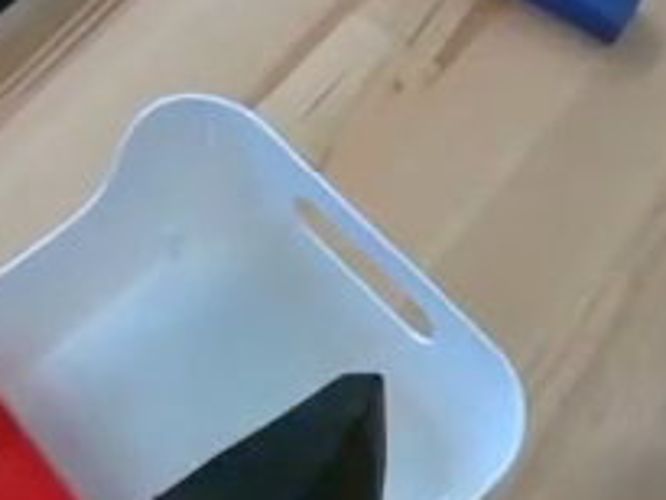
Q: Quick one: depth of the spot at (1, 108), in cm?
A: 39.0 centimeters.
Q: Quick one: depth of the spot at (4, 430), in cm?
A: 31.6 centimeters.
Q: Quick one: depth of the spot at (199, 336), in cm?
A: 35.7 centimeters.
